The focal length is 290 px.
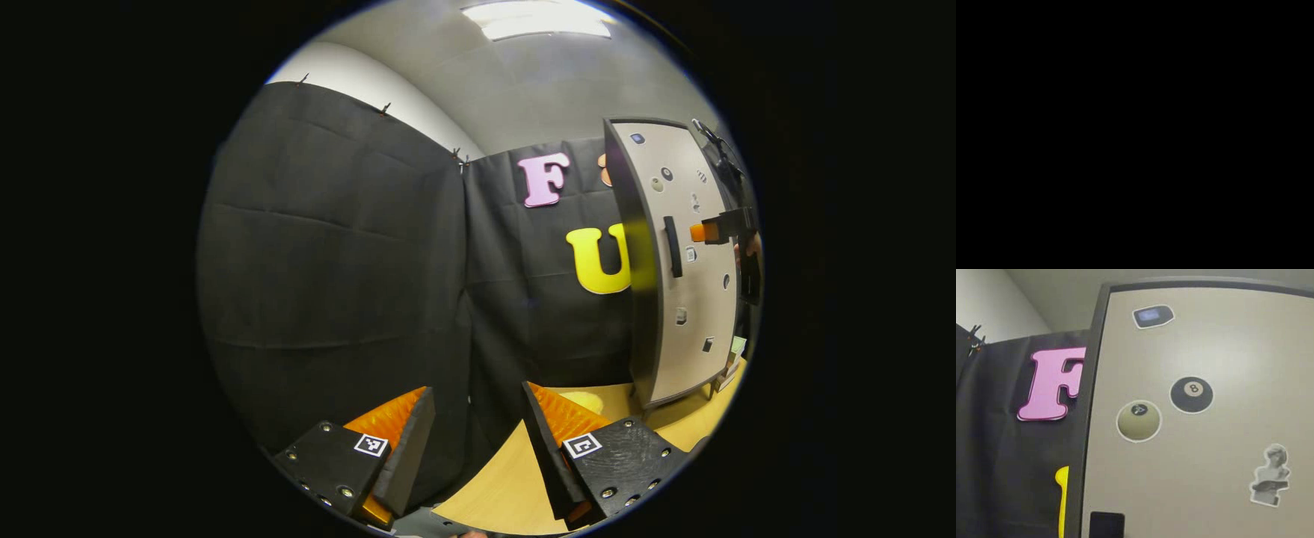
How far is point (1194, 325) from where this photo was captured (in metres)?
0.329

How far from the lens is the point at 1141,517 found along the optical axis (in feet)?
0.771

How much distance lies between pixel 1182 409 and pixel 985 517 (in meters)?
0.826

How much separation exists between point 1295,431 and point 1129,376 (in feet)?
0.609

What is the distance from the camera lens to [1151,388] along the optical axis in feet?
0.976

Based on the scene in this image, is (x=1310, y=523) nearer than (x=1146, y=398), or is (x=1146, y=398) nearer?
(x=1310, y=523)

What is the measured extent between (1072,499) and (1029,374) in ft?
2.746

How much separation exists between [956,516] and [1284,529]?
1.007 metres

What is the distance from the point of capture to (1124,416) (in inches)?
11.33

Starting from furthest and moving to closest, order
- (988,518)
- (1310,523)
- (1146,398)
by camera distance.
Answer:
1. (988,518)
2. (1146,398)
3. (1310,523)

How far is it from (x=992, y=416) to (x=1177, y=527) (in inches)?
34.88

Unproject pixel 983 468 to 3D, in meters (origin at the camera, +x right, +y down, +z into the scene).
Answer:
(-0.523, 0.222, 0.832)

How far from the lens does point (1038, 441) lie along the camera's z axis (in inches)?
33.50

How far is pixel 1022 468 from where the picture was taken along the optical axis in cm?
81.0

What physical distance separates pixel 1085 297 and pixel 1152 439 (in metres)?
3.110

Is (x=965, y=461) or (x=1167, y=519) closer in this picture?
(x=1167, y=519)

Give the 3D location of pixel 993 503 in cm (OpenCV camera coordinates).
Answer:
(-46.6, 34.0, 76.7)

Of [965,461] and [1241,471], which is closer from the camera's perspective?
[1241,471]

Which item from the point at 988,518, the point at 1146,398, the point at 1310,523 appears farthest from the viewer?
the point at 988,518

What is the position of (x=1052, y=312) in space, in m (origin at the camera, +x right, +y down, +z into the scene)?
(-0.997, -1.355, 3.247)

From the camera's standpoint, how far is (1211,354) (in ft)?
0.997

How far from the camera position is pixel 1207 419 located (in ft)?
0.881

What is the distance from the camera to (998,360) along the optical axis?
41.54 inches
